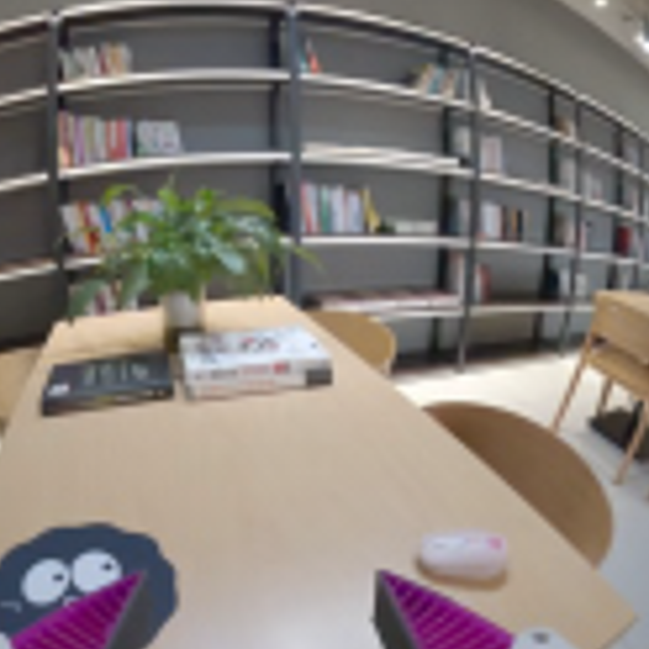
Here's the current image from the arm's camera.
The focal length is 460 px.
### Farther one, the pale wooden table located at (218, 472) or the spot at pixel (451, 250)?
the spot at pixel (451, 250)

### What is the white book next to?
A black book and the plant's vase.

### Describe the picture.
A gripper with purple fingers is over a pale wooden table holding a plant, books and a mouse, in a library-like room lined with bookshelves.

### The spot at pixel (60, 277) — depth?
1.83 metres

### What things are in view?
A table, a leafy plant in a vase, two books, a white mouse, a dark pad with cartoon eyes, chairs, bookshelves and purple gripper fingers.

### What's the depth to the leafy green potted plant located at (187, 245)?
0.90 metres

